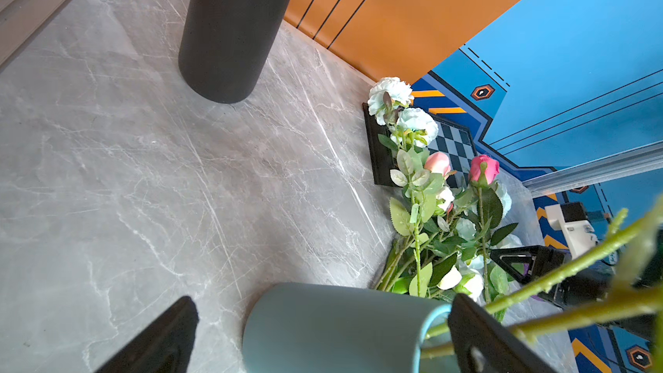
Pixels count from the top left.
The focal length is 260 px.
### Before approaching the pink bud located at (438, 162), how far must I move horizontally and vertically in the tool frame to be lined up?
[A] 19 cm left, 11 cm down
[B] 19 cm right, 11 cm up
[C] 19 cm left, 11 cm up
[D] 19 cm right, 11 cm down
[D] 19 cm right, 11 cm down

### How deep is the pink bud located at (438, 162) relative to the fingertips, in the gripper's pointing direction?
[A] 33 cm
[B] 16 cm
[A] 33 cm

